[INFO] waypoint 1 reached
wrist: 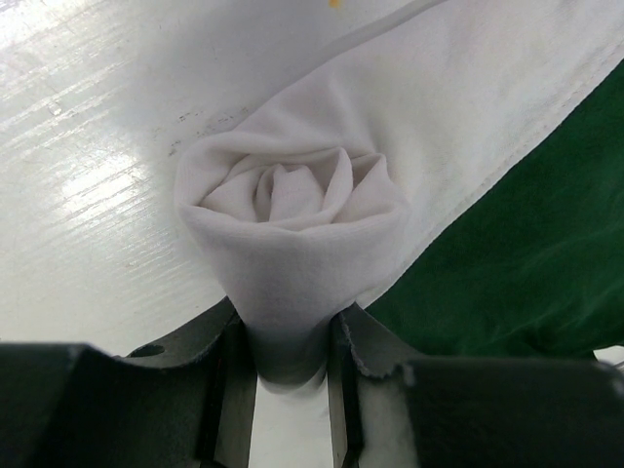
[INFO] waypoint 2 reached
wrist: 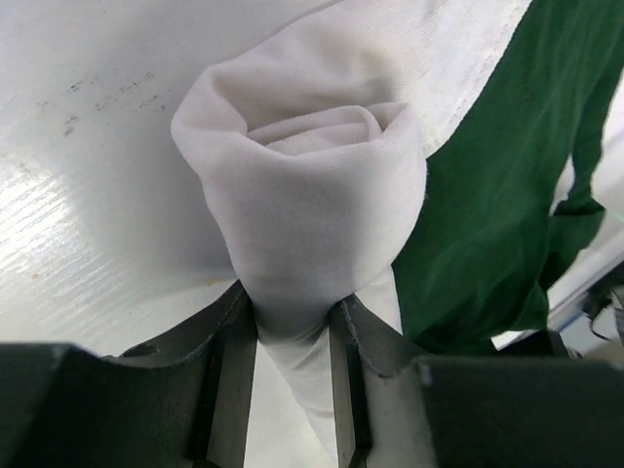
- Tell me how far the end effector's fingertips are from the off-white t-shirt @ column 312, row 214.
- 4.6 cm
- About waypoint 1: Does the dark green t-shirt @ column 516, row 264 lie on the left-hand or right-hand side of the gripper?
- Right
